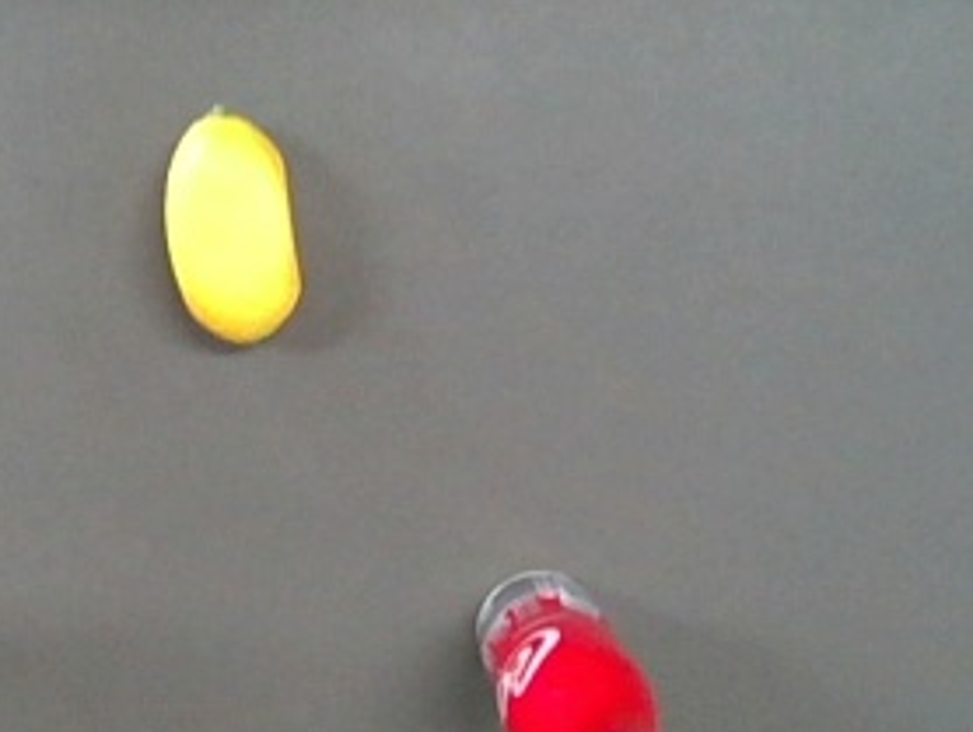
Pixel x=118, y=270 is 0 mm above the work surface.
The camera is 549 mm above the work surface.
